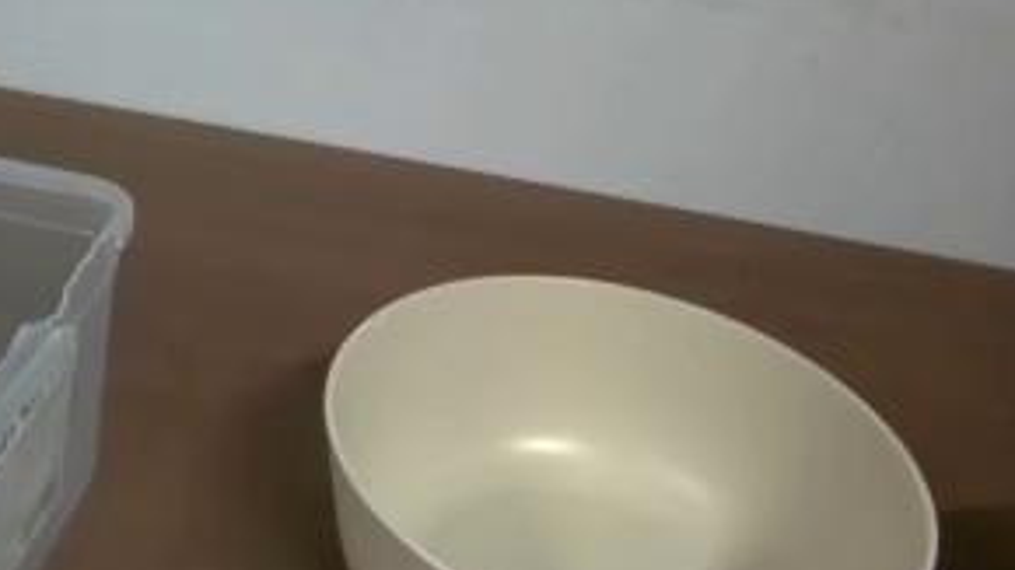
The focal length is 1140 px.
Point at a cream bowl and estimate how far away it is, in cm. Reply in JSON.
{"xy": [638, 522], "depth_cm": 38.0}
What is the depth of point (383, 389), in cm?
35.1
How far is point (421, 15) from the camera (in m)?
0.604
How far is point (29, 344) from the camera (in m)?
0.261
